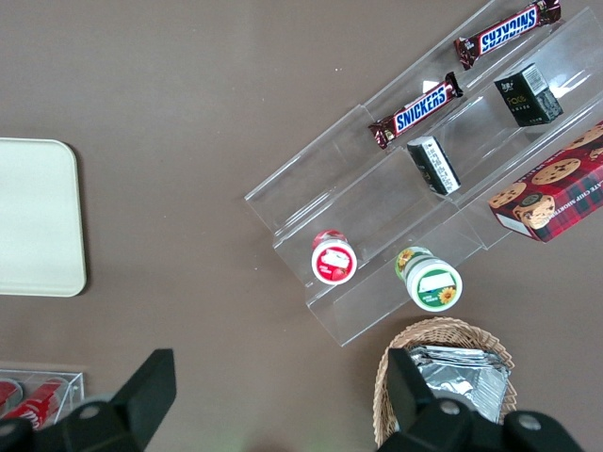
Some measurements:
Q1. Distance from the surface at (361, 114) to the surface at (428, 284)?
A1. About 304 mm apart.

Q2. closest to cam between the surface at (428, 284) and the surface at (191, 349)?
A2. Pretty sure it's the surface at (428, 284).

Q3. Along the viewing direction, how far away is the surface at (137, 360)?
A3. Roughly 660 mm from the viewpoint.

Q4. whats closer to the camera the surface at (455, 279) or the surface at (361, 114)
A4. The surface at (455, 279) is closer.

